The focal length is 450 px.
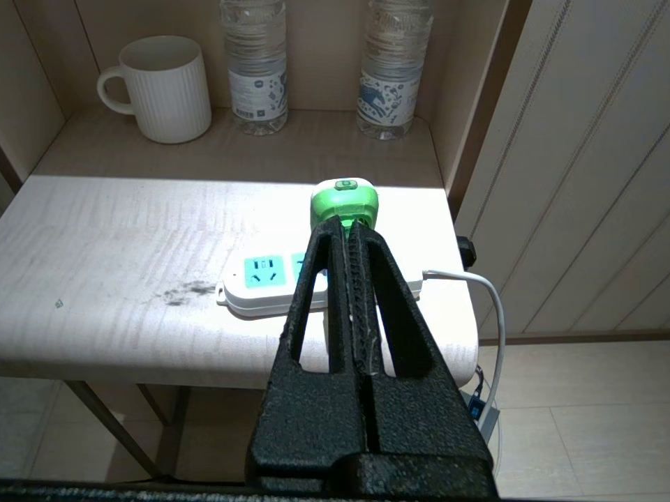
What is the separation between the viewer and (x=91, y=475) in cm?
95.8

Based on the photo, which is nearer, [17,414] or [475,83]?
[475,83]

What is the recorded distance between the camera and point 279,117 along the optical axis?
0.546 metres

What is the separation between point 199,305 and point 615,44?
607 millimetres

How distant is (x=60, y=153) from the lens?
520 millimetres

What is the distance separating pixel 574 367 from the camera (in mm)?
1220

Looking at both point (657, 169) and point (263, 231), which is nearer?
point (263, 231)

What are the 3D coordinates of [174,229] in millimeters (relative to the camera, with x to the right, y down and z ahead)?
(-163, -22, 450)

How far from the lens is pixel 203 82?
1.684ft

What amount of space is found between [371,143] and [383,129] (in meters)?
0.022

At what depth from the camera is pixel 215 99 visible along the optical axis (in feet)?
1.916

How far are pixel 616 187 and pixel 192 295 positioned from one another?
735mm

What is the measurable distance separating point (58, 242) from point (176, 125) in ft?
0.610

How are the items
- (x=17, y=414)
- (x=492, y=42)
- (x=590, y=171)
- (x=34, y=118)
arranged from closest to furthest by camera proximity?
(x=492, y=42), (x=34, y=118), (x=590, y=171), (x=17, y=414)

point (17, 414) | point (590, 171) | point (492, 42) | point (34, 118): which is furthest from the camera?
point (17, 414)

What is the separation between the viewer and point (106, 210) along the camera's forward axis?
1.517ft

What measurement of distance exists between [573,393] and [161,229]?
1128mm

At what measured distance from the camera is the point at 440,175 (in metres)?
0.516

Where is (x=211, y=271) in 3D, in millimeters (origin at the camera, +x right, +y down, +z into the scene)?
(-116, 19, 416)

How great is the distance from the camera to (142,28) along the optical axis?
0.516 m

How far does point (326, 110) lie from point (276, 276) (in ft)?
1.001

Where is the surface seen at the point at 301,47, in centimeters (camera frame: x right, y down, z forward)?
(-4.1, -24.0, 53.2)

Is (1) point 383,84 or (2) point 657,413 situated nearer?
(1) point 383,84
